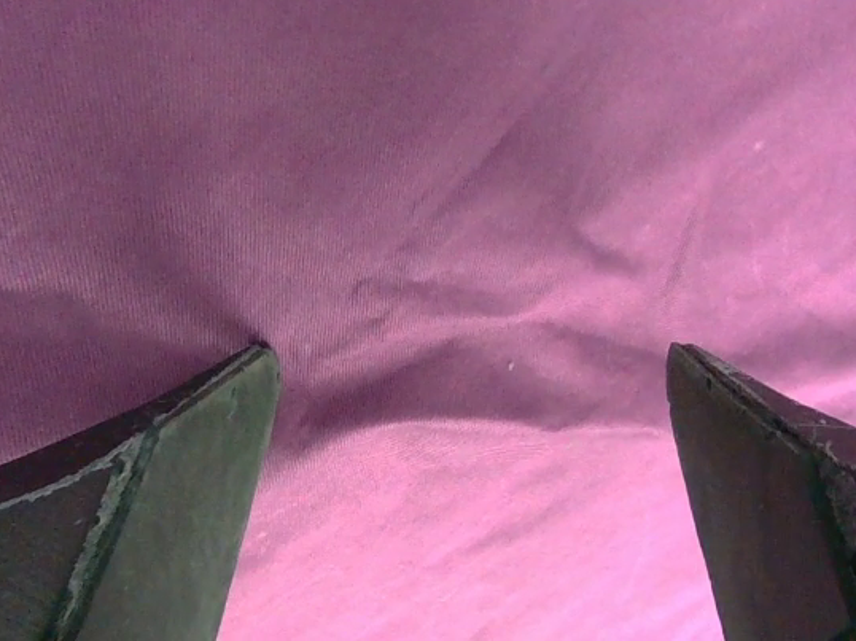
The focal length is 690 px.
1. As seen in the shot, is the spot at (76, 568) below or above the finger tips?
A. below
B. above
A
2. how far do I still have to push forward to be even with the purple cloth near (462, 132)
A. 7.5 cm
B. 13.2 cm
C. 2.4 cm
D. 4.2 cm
C
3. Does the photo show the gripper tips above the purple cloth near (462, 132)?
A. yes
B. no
B
